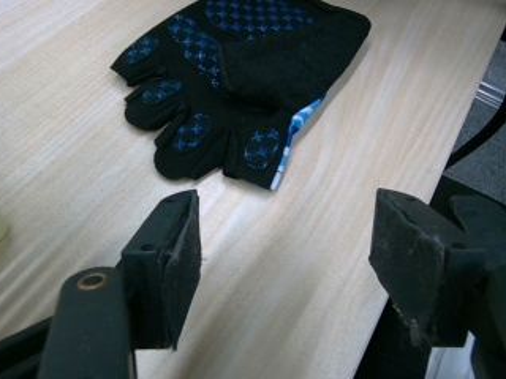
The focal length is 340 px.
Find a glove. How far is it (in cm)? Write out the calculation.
Pixel: (236, 67)
Edge pixels: (123, 76), (321, 97)
Apparent size = √((321 − 123)² + (97 − 76)²) = 199 px
Physical size ≈ 8.9 cm
Depth = focal length × physical size / apparent size = 340 × 8.9 / 199 = 15.2 cm
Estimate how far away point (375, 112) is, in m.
0.168
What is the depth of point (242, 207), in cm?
13.7
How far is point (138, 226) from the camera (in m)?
0.128
